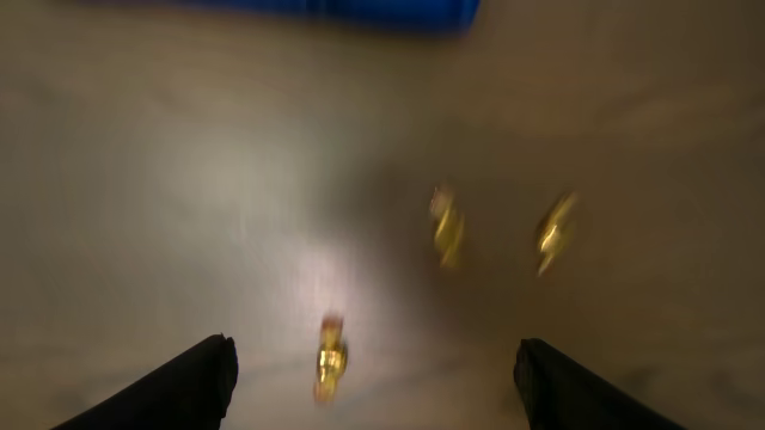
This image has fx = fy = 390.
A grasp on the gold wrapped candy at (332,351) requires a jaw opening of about 2.2 cm.
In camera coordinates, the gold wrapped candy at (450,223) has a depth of 28.8 cm.
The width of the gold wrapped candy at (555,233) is 2.4 cm.
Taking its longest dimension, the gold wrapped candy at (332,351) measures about 6.4 cm.
